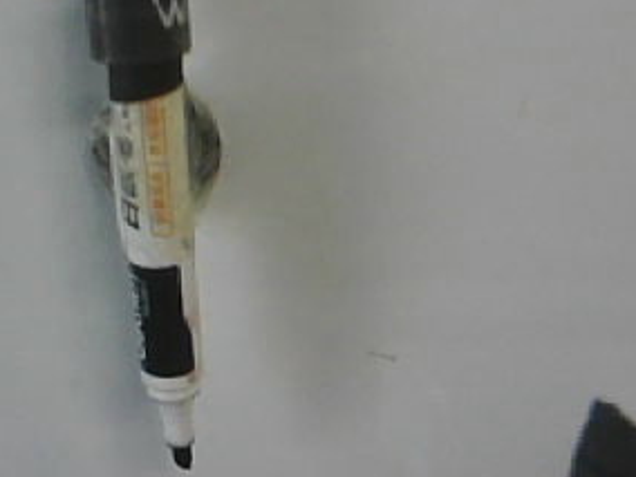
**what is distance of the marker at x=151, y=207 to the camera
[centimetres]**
It's 22.2 centimetres away.

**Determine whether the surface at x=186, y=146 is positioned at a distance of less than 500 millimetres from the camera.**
Yes

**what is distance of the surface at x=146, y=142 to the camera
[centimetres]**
That's 21.4 centimetres.

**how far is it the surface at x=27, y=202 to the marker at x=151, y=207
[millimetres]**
Best guess: 56 millimetres.

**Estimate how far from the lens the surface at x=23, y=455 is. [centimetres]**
Roughly 29.3 centimetres from the viewpoint.

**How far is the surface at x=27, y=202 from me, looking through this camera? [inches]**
I'd say 10.4 inches.

